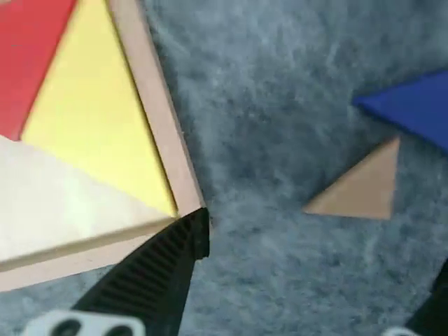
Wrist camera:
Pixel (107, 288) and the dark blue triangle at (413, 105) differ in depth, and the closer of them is pixel (107, 288).
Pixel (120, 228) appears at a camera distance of 14.4 cm.
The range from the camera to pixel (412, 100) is 12.5 cm.
